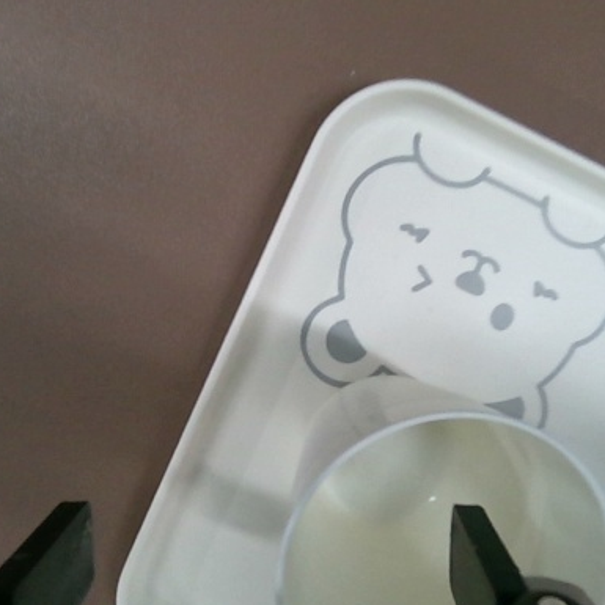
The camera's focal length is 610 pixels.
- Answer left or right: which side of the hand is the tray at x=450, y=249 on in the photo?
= right
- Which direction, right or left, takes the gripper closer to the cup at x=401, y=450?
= right
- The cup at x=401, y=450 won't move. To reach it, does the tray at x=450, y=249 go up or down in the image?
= down
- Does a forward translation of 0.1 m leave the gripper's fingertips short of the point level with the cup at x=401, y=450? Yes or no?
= no
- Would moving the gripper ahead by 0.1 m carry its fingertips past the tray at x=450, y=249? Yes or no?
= yes
